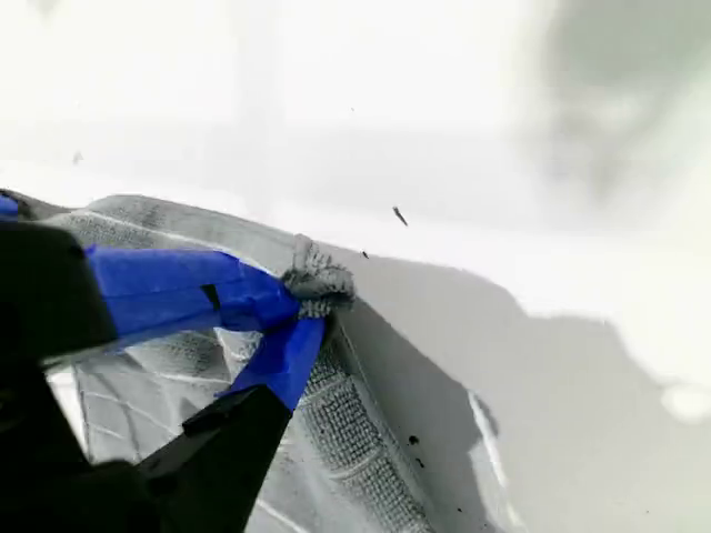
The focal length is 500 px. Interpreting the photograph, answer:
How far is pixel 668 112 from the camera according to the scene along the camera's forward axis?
0.429 feet

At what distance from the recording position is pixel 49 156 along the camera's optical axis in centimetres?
31.3

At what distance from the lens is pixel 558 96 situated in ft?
0.48

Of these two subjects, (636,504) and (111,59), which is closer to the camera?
(636,504)

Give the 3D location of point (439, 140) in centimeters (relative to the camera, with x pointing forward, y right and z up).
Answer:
(16.9, 2.7, 4.2)

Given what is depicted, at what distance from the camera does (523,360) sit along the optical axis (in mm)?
161

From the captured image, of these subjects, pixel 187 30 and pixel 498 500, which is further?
pixel 187 30

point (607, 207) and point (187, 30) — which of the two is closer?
point (607, 207)

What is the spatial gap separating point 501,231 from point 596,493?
8.6 centimetres

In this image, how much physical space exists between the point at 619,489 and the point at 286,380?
113mm

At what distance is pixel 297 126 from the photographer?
205mm

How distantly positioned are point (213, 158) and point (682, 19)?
0.19 m

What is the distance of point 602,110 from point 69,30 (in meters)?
0.30

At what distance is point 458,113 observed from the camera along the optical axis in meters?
0.16

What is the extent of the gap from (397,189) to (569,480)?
11.1 centimetres

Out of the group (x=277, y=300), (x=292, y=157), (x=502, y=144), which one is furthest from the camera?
(x=292, y=157)

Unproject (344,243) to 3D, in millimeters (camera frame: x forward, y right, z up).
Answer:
(196, -6, 9)

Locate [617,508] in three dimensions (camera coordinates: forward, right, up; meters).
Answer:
(0.152, 0.078, -0.073)

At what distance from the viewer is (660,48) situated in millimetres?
130

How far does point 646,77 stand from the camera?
0.13 metres

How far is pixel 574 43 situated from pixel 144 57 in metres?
0.21

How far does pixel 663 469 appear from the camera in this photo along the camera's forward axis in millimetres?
143

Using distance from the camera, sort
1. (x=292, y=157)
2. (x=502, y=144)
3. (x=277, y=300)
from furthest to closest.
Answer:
1. (x=292, y=157)
2. (x=502, y=144)
3. (x=277, y=300)
